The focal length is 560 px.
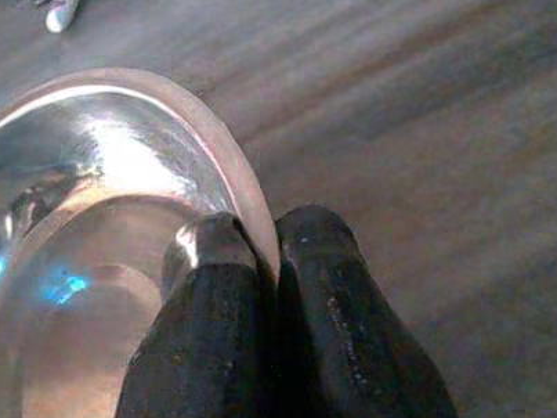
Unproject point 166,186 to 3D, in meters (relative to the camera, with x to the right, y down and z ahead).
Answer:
(-0.032, -0.006, 0.156)

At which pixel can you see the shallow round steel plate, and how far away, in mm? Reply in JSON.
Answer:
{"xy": [38, 337], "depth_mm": 161}

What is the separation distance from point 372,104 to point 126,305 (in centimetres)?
8.9

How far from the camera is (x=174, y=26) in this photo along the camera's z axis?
0.775ft

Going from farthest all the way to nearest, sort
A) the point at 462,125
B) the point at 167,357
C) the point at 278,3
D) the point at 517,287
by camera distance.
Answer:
1. the point at 278,3
2. the point at 462,125
3. the point at 517,287
4. the point at 167,357

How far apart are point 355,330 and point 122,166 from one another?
4.37 inches

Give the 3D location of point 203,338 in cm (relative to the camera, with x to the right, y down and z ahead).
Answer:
(-0.9, 1.5, 6.4)

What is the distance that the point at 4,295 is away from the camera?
17.0 cm

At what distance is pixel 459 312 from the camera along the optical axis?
0.390ft

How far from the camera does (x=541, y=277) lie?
11.7cm

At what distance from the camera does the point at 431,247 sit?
13.0cm

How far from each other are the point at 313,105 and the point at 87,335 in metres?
0.094

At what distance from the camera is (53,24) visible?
27.8 centimetres

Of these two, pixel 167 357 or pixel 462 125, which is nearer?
pixel 167 357

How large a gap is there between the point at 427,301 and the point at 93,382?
0.285ft

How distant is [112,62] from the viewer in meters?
0.240

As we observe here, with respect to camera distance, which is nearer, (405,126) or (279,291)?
(279,291)

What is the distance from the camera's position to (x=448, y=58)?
0.533 ft
